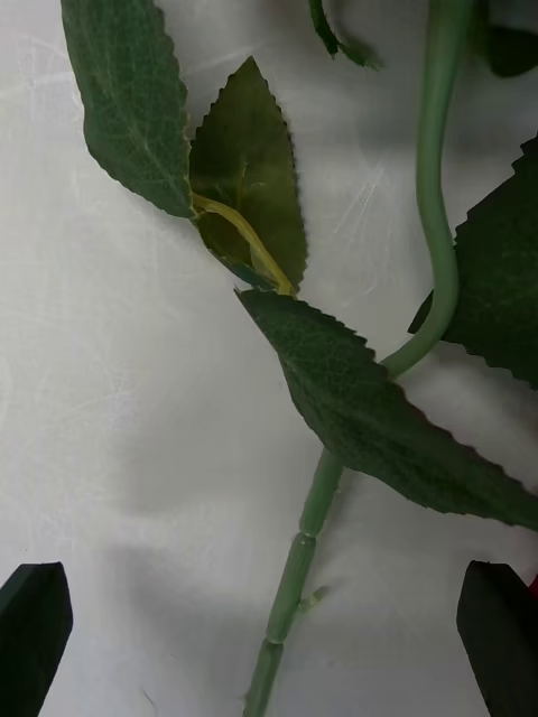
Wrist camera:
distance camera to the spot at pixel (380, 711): 0.127 m
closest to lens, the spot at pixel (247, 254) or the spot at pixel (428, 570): The spot at pixel (247, 254)
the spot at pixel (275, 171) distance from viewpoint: 0.102 m
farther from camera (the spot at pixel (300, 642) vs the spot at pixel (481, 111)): The spot at pixel (300, 642)
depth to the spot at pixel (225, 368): 0.114 m
